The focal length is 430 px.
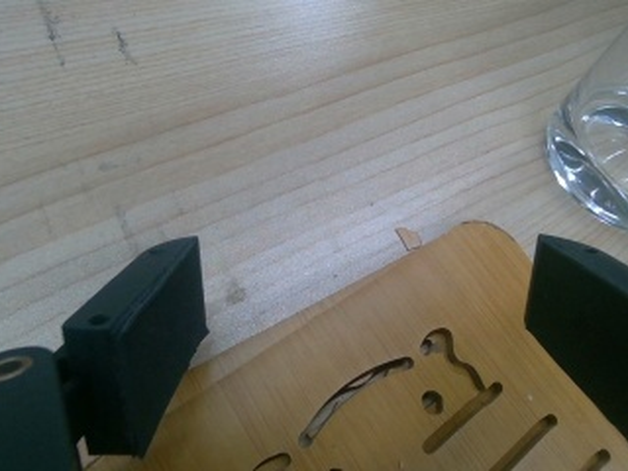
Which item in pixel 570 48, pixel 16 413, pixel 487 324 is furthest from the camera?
pixel 570 48

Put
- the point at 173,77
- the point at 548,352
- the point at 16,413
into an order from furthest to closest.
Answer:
the point at 173,77
the point at 548,352
the point at 16,413

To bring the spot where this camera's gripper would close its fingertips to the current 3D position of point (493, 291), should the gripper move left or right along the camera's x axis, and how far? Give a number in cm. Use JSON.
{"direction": "right", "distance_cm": 4.2}

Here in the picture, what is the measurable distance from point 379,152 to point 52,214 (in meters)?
0.11

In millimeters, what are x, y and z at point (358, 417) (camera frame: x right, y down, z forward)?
(11, 46, 107)

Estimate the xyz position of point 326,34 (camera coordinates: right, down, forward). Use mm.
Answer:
(5, -82, 174)

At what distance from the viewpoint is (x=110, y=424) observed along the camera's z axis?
0.07 meters

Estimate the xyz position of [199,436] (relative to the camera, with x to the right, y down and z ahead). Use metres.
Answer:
(-0.027, 0.047, 0.101)

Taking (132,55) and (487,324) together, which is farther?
(132,55)

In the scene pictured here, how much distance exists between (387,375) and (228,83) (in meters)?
0.11

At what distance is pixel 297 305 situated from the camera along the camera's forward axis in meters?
0.12

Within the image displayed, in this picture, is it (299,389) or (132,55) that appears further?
(132,55)

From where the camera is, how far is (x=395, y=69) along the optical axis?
0.17 meters

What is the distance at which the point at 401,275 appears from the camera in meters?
0.13

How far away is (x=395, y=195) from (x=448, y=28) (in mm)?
95

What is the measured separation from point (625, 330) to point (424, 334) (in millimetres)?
55

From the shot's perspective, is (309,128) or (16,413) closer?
(16,413)

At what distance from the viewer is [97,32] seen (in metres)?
0.15

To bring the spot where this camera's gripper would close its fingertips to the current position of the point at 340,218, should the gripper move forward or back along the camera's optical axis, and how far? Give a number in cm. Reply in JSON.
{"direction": "forward", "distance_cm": 2.6}

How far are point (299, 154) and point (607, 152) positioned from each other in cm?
12.0

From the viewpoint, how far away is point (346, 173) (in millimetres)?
147

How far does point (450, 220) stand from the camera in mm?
146

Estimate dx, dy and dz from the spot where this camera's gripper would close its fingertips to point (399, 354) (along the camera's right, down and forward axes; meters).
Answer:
(0.011, 0.025, 0.002)

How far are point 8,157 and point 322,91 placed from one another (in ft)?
0.34

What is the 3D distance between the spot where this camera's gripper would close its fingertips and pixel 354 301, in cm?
1.3

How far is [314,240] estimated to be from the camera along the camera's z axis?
5.28 inches

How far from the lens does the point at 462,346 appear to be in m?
0.12
